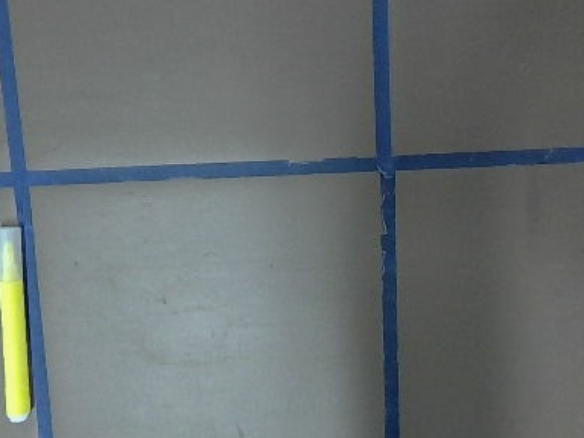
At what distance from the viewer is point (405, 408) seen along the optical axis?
488 millimetres

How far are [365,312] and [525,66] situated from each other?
0.616 feet

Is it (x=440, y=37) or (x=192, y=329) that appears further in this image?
(x=192, y=329)

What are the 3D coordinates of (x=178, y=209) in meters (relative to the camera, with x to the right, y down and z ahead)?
(-0.074, -0.006, 0.470)

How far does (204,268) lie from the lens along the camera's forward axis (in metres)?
0.48

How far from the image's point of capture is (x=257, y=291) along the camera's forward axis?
18.79 inches

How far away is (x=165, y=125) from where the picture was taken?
0.46 meters

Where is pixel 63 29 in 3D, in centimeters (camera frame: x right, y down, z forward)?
(-14.3, -11.8, 45.2)

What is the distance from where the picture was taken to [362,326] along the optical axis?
0.48m

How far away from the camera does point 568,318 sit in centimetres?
47.3

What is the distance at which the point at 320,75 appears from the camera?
45.2cm

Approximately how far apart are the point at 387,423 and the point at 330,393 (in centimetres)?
4.5

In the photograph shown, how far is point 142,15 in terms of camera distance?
449 millimetres

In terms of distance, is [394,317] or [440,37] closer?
[440,37]

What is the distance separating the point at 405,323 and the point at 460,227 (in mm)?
74

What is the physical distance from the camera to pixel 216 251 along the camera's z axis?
0.47m

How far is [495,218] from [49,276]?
29.9 centimetres

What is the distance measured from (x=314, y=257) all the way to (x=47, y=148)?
0.613 ft

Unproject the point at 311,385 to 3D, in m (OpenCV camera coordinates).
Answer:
(0.013, 0.115, 0.487)

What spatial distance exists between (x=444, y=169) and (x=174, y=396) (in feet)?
0.79
